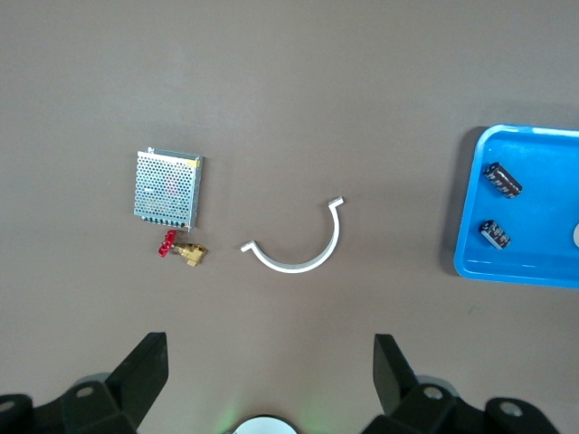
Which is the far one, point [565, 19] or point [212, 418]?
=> point [212, 418]
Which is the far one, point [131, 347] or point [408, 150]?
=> point [131, 347]
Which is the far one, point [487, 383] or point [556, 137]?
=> point [487, 383]
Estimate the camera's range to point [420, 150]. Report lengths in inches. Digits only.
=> 23.4
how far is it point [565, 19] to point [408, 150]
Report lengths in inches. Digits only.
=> 11.9
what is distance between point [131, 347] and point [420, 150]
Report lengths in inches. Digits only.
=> 26.2
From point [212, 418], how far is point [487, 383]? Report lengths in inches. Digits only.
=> 22.2
